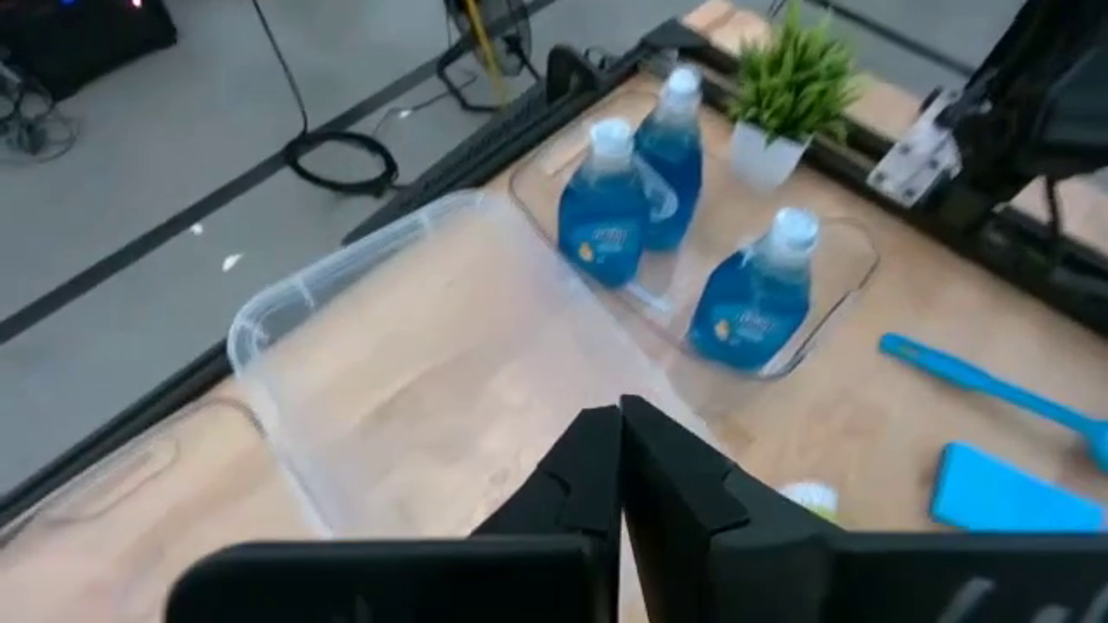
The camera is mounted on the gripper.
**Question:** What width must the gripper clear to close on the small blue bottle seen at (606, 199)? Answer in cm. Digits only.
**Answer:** 6.9

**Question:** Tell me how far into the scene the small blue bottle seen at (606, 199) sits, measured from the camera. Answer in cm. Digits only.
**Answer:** 41.5

